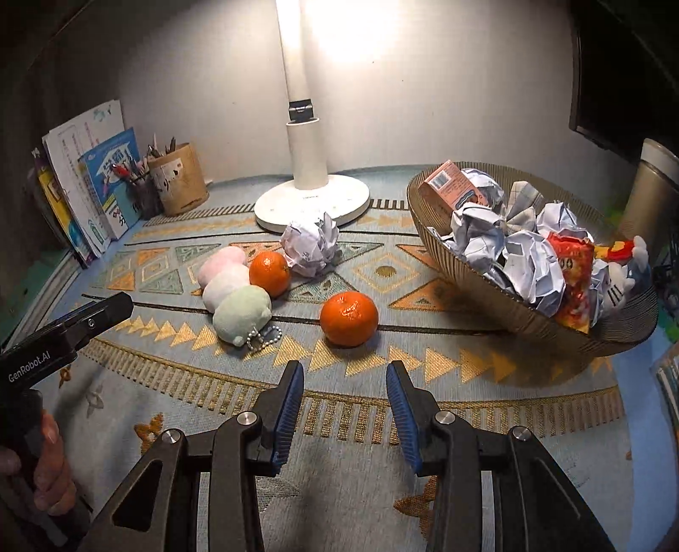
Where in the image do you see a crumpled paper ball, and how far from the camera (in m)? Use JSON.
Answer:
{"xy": [310, 244], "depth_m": 0.219}

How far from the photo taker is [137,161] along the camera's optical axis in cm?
37.5

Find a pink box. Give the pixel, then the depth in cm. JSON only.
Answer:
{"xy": [446, 187], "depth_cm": 20.4}

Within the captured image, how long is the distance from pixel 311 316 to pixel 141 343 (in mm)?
176

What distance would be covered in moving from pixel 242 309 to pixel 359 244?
0.473ft

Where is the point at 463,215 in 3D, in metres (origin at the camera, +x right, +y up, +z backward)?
(0.083, 0.059, -0.160)

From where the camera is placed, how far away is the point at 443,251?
14.4 centimetres

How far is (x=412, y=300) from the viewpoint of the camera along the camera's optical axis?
0.699ft

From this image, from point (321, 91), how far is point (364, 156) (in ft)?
0.43

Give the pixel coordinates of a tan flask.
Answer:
(649, 187)

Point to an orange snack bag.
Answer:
(573, 272)

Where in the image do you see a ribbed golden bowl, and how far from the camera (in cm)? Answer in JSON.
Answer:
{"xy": [488, 285], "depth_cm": 12.0}

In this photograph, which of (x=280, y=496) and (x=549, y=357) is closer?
(x=280, y=496)

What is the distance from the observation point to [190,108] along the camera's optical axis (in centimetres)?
31.9

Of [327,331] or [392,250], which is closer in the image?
[327,331]

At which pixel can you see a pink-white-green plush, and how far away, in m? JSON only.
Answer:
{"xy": [234, 297], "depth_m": 0.188}

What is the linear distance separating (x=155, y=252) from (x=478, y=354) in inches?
16.72

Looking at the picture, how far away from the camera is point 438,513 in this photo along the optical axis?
4.4cm

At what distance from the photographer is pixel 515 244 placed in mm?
150

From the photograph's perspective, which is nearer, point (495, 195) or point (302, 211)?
point (495, 195)

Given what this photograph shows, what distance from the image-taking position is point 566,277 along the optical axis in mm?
134

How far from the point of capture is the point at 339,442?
0.461 feet

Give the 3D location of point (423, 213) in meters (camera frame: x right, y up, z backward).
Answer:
(0.073, 0.079, -0.220)
